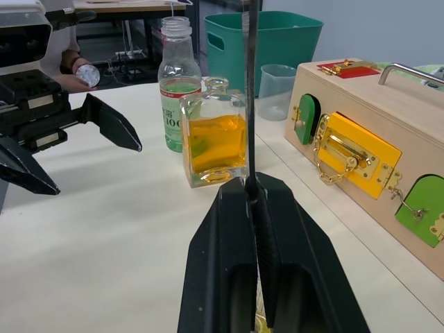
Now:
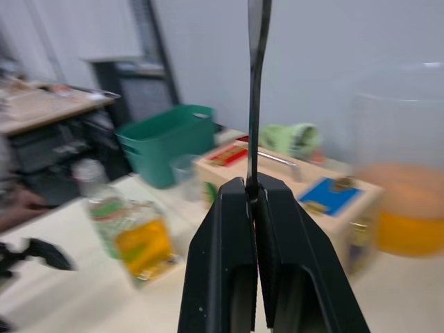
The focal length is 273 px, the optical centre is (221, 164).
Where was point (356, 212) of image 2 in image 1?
out of view
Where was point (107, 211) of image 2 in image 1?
[184, 90]
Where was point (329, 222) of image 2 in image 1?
out of view
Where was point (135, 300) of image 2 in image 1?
[193, 202]
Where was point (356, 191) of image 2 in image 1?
out of view
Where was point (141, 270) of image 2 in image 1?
[207, 171]
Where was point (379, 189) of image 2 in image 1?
out of view
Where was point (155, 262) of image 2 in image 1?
[225, 168]
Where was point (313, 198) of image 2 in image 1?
out of view
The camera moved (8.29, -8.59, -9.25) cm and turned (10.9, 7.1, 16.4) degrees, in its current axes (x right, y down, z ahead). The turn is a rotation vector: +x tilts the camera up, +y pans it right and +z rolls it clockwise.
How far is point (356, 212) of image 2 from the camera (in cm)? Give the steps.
Same point in image 1: out of view, so can't triangulate
Depth ≈ 34.9 cm
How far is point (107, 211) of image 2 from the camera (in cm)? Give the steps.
Same point in image 1: (184, 90)
Lens distortion: small
Corrected for the turn = (184, 90) rotated by (-10.9, -7.1, -16.4) degrees = (138, 160)
Disparity in y = 160 - 211 = -51 px
Pixels from centre = 160 - 164 = -4 px
Depth = (focal length × move down - pixels from centre × move ahead) / disparity = (273 × (-8.59) - (-4) × (-9.25)) / (-51) = (-2345.07 - 37) / (-51) = -2382.07 / (-51) = 46.7 cm
